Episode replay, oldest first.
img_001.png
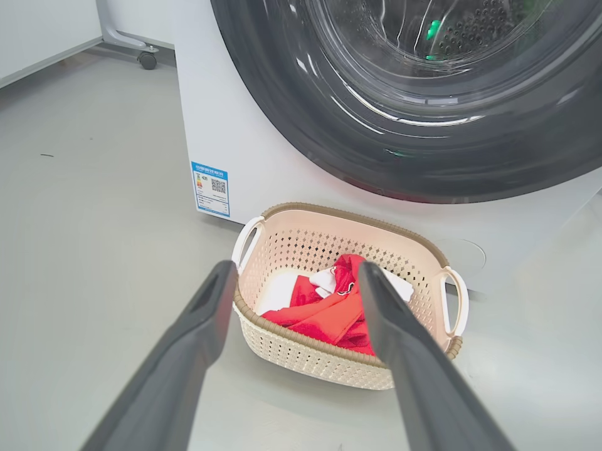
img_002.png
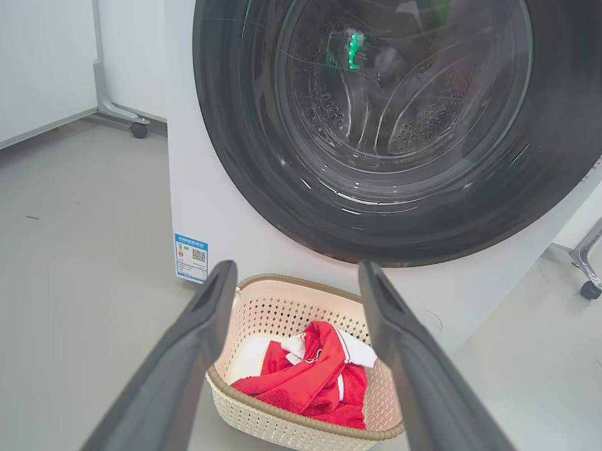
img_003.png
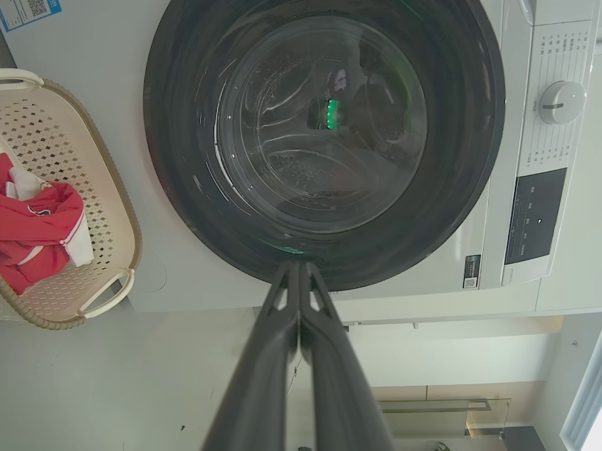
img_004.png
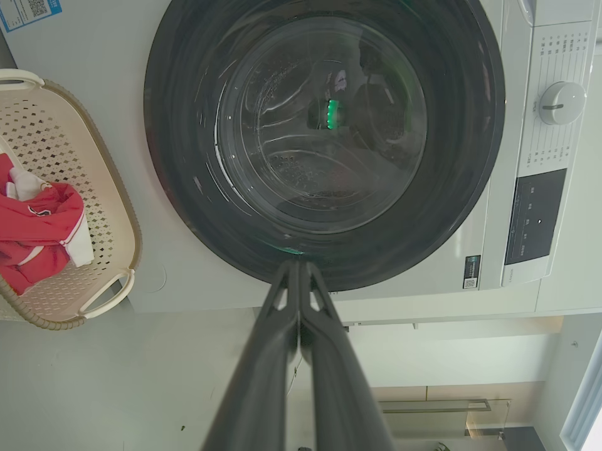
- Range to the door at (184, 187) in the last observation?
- 45.5 centimeters.
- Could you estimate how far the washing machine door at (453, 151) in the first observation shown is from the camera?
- 35.0 centimeters.
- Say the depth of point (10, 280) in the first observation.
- 38.9 centimeters.
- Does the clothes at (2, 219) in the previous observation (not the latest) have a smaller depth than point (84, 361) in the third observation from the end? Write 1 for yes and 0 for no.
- 1
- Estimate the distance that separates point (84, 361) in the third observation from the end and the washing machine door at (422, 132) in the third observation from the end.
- 56.8 centimeters.
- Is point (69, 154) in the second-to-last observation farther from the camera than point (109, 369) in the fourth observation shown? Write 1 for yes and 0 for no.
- 0
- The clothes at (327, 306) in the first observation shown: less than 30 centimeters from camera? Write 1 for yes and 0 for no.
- 0
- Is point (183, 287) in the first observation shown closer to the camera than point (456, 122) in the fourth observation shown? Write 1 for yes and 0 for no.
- 0
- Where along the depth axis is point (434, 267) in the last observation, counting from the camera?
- 49.7 centimeters.
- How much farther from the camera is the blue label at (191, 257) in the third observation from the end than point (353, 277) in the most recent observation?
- 10.2 centimeters.
